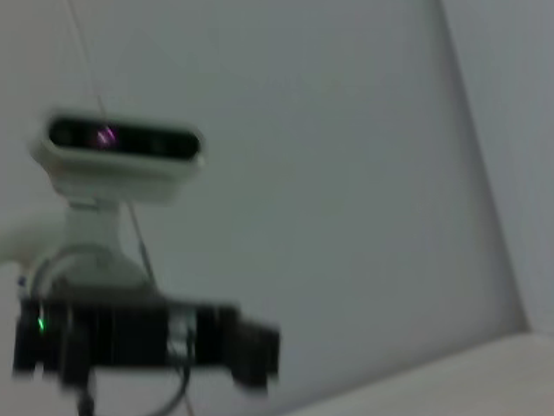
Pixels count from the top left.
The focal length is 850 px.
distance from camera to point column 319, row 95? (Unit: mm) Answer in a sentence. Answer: I'd say 873 millimeters.
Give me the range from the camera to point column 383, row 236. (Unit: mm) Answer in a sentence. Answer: I'd estimate 913 millimeters.
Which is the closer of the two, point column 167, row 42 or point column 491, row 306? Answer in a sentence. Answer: Point column 167, row 42 sits closer.
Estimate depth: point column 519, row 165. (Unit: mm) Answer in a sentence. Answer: It's 854 millimeters away.
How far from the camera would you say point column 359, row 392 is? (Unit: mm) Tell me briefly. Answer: Looks like 878 millimeters.
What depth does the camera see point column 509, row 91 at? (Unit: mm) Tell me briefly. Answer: 829 millimeters from the camera.
